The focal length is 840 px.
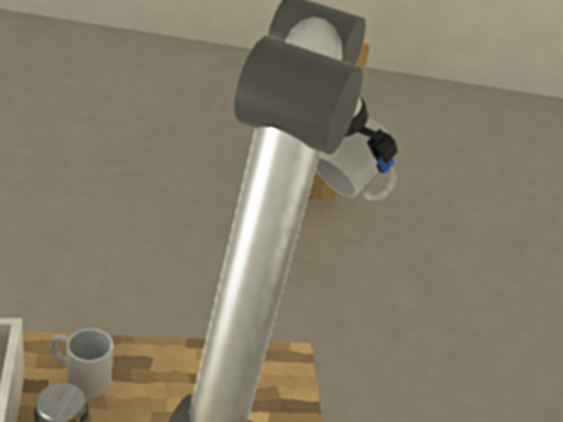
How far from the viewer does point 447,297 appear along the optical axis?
280.7cm

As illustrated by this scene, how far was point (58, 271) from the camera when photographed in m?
2.64

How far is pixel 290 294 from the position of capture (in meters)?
2.71

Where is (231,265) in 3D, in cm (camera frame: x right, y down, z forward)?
(-5.5, 6.0, 92.6)

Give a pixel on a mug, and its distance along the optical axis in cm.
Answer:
(354, 165), 123.9 cm

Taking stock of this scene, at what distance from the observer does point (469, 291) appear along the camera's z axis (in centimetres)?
284.8

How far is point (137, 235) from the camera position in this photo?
2.83 meters

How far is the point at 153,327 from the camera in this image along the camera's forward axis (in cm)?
250.9

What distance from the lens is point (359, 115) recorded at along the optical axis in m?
1.18

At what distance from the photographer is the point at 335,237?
297.9cm
